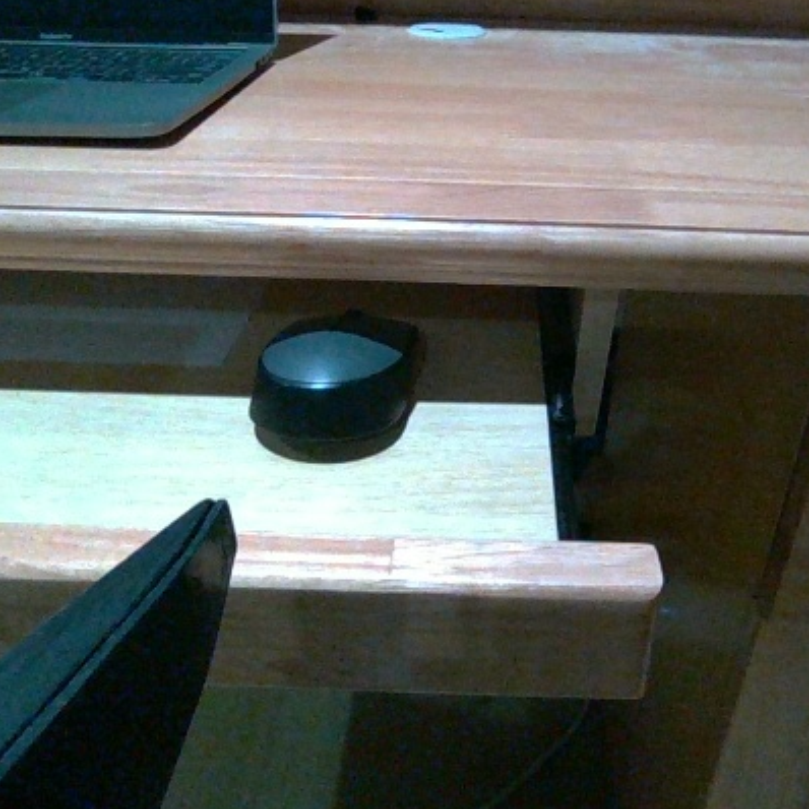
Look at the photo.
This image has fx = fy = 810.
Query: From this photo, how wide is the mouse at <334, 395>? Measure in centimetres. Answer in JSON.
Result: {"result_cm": 6.2}
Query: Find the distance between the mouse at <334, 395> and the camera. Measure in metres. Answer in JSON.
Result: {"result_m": 0.295}
